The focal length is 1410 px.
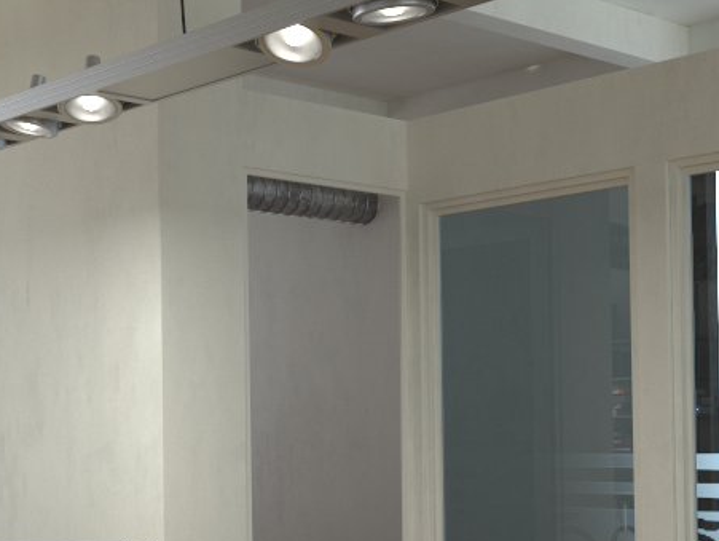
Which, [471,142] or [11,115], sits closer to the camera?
[11,115]

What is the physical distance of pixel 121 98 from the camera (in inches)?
199

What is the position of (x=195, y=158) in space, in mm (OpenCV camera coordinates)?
(-801, -544, 6925)

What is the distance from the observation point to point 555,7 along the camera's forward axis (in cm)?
924

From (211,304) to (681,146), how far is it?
2289 millimetres

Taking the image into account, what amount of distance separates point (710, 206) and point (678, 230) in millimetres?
171

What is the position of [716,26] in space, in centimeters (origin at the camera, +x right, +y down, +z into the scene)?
(233, -160, 1023)

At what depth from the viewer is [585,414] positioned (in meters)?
7.28

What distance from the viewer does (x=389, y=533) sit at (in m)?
11.8

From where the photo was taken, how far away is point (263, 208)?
11284 mm

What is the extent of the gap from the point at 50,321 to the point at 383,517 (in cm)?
521

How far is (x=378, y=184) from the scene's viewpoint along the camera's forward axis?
7.90 m

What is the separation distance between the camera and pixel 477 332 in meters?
7.77

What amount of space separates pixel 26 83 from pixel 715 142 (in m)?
3.47

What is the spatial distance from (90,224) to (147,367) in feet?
2.87

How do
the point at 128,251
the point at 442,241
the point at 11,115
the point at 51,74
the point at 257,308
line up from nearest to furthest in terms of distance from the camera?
1. the point at 11,115
2. the point at 128,251
3. the point at 51,74
4. the point at 442,241
5. the point at 257,308

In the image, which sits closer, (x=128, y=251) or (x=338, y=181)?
(x=128, y=251)

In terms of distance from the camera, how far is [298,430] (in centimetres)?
1256

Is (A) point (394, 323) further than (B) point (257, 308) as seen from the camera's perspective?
No

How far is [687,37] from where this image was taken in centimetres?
1036

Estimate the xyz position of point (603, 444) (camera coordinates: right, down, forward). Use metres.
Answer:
(1.17, 0.86, 7.20)

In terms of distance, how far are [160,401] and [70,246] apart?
1083 mm

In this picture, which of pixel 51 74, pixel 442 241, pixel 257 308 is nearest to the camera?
pixel 51 74
